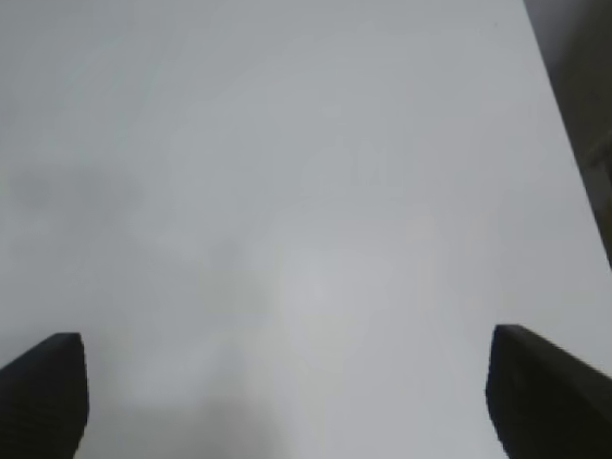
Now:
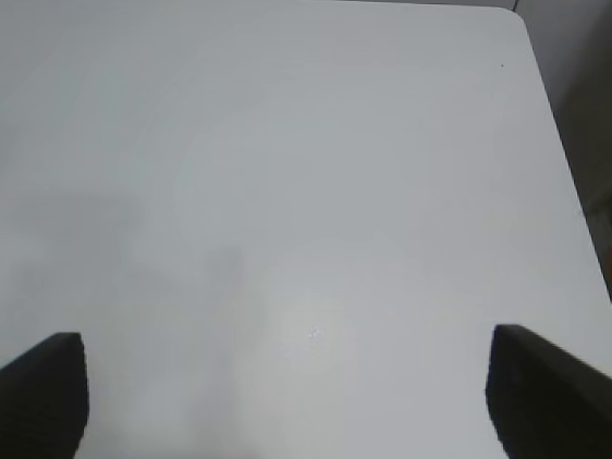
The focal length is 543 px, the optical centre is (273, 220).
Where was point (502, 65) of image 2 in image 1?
[499, 34]
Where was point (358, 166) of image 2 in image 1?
[354, 137]
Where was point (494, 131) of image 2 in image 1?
[490, 99]
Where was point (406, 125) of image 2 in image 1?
[402, 95]
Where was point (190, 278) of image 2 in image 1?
[187, 249]
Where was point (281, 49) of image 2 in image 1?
[276, 20]
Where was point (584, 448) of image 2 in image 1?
on the gripper
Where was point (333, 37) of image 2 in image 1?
[329, 7]
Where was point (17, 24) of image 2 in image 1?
out of view
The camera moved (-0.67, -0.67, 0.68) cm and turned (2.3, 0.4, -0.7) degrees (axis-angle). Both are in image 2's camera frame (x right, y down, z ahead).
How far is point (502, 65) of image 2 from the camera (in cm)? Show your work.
Match in image 1: (499, 34)
Lens distortion: small
Without the rotation = (499, 34) rotated by (-2.3, -0.4, 0.7) degrees = (494, 61)
Shift in x = 494 - 502 = -8 px, too small to triangulate
Estimated depth ≈ 66.5 cm
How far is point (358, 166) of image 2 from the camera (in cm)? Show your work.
Match in image 1: (354, 137)
Lens distortion: small
Without the rotation = (354, 137) rotated by (-2.3, -0.4, 0.7) degrees = (351, 160)
Shift in x = 351 - 358 = -7 px, too small to triangulate
Estimated depth ≈ 54.5 cm
